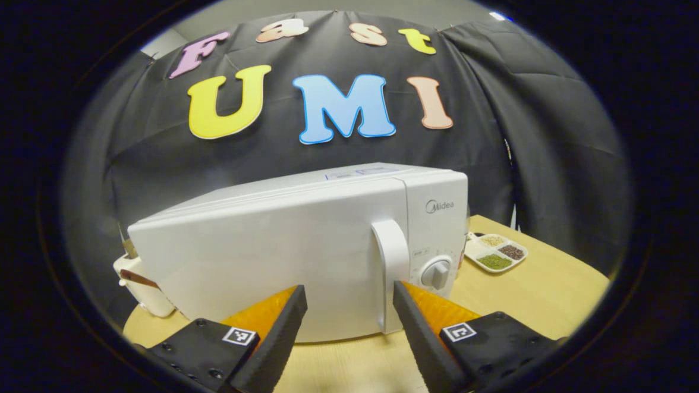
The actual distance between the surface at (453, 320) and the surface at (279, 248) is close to 14.5 centimeters.
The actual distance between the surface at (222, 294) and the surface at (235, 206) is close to 11.8 centimeters.
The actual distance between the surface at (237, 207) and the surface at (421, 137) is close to 73.5 centimeters.
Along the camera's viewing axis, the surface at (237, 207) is 14.2 centimeters out.
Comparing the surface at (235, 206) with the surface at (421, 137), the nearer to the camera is the surface at (235, 206).
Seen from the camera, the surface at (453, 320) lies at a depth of 7.4 centimeters.
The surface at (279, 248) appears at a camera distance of 15.0 centimeters.
